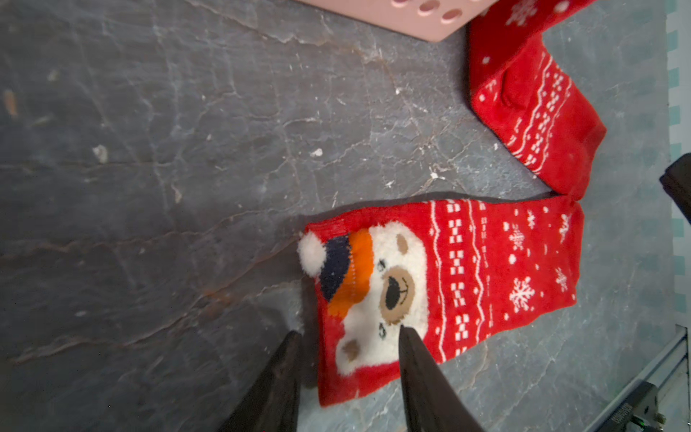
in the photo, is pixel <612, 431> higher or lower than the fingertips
lower

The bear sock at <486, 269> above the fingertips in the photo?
yes

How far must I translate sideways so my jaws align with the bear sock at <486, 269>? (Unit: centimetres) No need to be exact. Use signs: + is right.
8

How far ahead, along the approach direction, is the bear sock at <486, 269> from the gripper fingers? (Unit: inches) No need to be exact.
2

